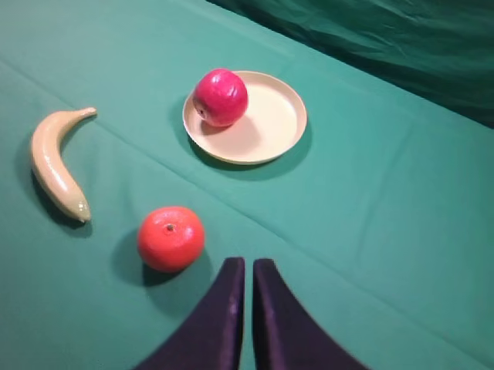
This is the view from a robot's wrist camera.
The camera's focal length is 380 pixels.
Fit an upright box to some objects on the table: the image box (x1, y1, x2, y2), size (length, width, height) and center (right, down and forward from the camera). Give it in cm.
red tomato: [137, 207, 205, 272], [6.9, 6.8, 5.5], [-8.4, 6.7, 43.8] cm
yellow banana: [31, 107, 96, 222], [18.1, 7.0, 3.9], [-23.9, -3.2, 50.2] cm

